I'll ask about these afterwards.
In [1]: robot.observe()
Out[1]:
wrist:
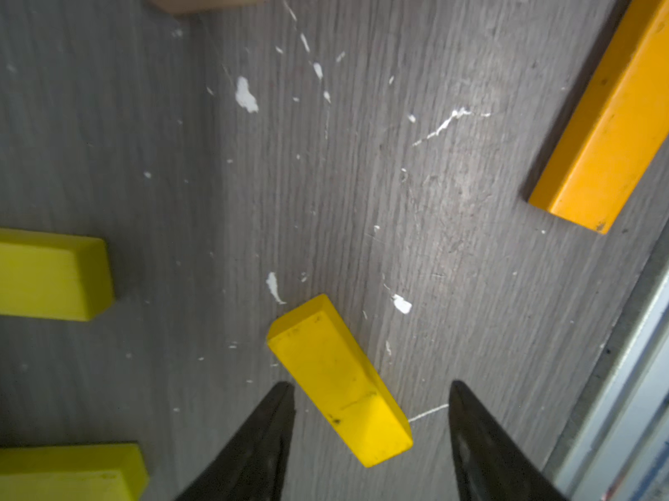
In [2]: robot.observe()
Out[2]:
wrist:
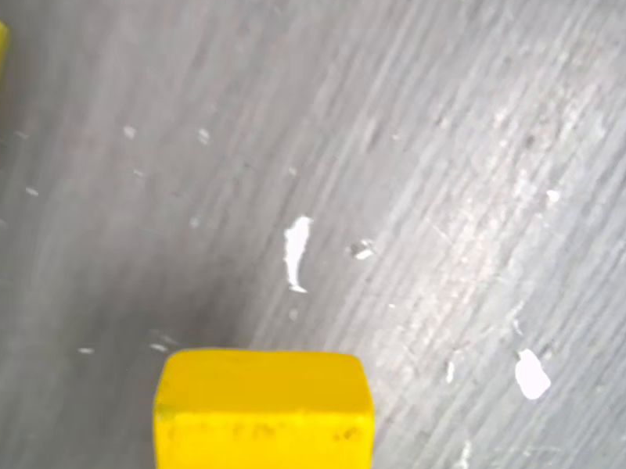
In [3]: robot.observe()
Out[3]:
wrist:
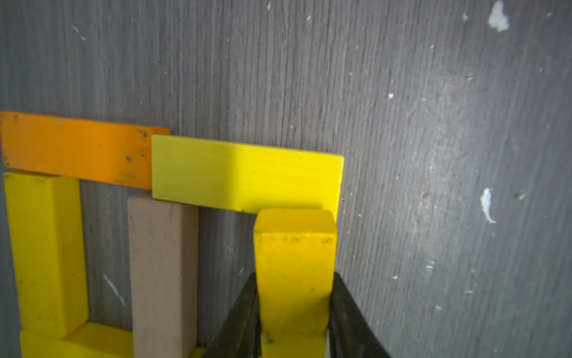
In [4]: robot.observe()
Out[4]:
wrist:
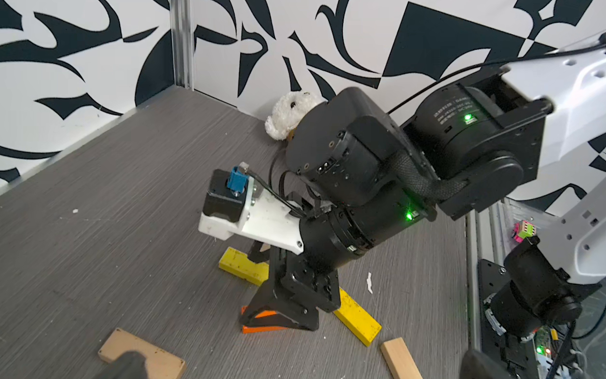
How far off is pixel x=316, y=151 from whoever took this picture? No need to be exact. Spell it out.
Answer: eight inches
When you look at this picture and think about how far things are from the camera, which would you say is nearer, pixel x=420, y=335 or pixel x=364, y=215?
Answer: pixel x=364, y=215
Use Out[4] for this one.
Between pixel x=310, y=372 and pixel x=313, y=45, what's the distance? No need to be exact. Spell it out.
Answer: twenty-three inches
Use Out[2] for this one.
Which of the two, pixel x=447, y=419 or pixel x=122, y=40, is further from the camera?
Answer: pixel x=447, y=419
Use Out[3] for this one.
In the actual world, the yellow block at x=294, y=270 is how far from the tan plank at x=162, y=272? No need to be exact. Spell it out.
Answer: three inches
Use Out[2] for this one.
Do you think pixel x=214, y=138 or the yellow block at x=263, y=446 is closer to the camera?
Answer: the yellow block at x=263, y=446
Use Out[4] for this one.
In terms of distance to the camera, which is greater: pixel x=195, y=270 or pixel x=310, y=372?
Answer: pixel x=195, y=270
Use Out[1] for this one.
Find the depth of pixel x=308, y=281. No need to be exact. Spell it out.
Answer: five inches
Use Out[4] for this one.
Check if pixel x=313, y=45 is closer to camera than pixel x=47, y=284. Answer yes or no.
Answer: no
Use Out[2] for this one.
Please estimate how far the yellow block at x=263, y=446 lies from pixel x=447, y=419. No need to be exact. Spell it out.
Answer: three inches
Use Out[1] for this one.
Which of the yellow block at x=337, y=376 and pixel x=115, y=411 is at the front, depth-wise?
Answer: the yellow block at x=337, y=376
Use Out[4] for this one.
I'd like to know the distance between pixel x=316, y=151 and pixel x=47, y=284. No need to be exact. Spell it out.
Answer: sixteen inches
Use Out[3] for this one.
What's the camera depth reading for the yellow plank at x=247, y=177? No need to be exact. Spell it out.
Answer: four inches
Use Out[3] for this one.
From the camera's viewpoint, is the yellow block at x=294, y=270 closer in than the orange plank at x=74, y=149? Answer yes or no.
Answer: yes
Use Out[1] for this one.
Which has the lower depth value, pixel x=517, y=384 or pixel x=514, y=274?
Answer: pixel x=514, y=274
